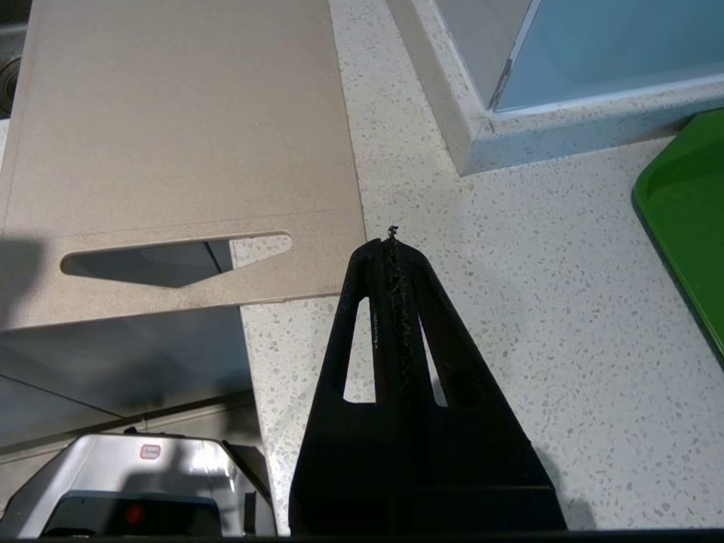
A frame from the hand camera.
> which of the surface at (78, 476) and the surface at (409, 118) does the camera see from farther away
Probably the surface at (78, 476).
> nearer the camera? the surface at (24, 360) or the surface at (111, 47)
The surface at (111, 47) sits closer.
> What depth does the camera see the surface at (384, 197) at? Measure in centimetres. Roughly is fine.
The camera is 34 cm from the surface at (384, 197).
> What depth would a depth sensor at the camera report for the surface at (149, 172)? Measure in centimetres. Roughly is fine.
The depth is 33 cm.
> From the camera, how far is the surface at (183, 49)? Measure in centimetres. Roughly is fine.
The surface at (183, 49) sits about 38 cm away.
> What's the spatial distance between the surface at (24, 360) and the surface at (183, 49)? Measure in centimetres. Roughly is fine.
About 41 cm, straight-line.
